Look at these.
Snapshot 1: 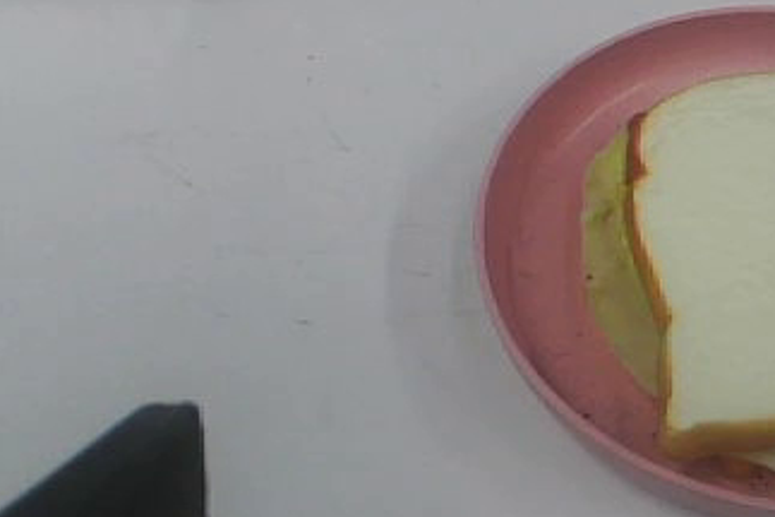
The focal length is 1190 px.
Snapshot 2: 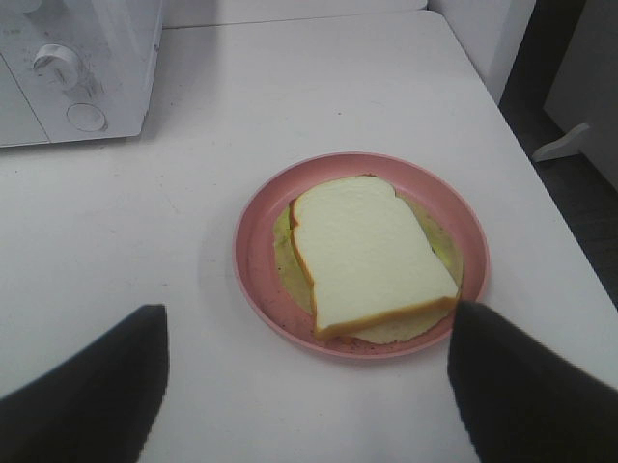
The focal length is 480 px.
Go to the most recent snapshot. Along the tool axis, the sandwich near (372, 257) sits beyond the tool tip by 231 millimetres.
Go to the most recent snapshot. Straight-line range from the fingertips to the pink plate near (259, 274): 291 millimetres.
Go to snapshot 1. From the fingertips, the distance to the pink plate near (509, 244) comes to 303 millimetres.
